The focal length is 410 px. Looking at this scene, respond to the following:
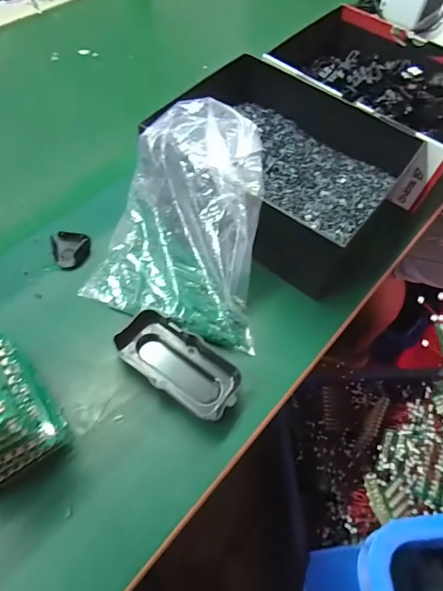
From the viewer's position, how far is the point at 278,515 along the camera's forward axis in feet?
2.81

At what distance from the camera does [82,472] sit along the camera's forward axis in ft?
1.00

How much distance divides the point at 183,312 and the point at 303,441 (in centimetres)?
47.8

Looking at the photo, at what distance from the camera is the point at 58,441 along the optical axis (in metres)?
0.31

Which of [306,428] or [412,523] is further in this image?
[306,428]

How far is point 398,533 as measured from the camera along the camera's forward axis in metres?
0.33

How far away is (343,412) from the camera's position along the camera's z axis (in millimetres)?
701

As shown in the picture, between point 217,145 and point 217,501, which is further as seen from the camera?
point 217,501

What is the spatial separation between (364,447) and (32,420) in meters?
0.56

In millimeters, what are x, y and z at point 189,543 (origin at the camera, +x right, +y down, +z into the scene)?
(-65, 507, 827)

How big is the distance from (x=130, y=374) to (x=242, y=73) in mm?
366

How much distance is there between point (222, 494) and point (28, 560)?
659mm

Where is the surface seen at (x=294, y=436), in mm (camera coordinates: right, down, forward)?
(132, 255, 734)

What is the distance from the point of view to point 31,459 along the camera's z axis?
298mm

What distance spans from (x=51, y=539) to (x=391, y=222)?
1.498 ft

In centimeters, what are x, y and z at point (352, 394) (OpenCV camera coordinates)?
(22.8, 17.3, 70.8)

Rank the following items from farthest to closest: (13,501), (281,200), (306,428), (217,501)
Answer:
(217,501) → (306,428) → (281,200) → (13,501)

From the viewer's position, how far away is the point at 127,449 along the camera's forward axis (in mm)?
316

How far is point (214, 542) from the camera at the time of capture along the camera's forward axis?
83.7 centimetres

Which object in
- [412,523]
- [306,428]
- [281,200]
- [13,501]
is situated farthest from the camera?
[306,428]

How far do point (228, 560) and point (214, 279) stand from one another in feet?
2.36

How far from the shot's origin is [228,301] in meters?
0.36
